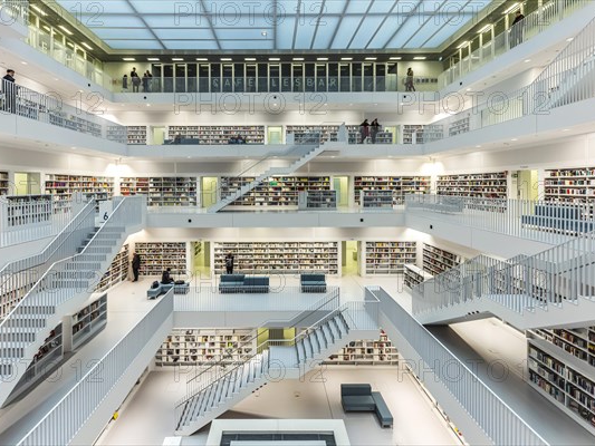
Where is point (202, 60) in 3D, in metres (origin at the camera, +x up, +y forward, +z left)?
(7.19, 18.89, 4.21)

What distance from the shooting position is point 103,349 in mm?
10480

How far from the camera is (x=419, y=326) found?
9.31 meters

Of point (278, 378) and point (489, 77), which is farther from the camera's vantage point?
point (489, 77)

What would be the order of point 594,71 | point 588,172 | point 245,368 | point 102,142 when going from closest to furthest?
point 594,71 < point 588,172 < point 245,368 < point 102,142

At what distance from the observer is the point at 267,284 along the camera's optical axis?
14.4m

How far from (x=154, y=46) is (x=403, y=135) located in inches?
447

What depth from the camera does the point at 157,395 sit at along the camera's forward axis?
12.8m

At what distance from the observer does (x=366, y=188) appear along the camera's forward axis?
19.1 meters

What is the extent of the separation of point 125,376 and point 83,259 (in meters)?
2.74

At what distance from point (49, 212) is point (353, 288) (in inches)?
403

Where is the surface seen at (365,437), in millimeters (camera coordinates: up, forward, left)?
(-5538, 11126, -1749)

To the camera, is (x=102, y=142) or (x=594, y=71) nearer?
(x=594, y=71)

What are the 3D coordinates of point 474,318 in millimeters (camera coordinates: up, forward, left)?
(-2387, 10886, -4431)

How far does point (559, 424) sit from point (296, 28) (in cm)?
1427

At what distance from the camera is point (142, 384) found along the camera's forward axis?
1351cm

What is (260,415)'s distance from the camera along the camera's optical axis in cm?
1216

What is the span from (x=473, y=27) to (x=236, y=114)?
9943 millimetres

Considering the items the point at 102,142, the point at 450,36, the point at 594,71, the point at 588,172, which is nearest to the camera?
the point at 594,71

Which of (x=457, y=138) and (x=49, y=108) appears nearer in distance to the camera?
(x=49, y=108)

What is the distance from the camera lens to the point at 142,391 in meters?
13.0

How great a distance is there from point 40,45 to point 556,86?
555 inches

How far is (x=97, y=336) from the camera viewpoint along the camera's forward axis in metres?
11.5
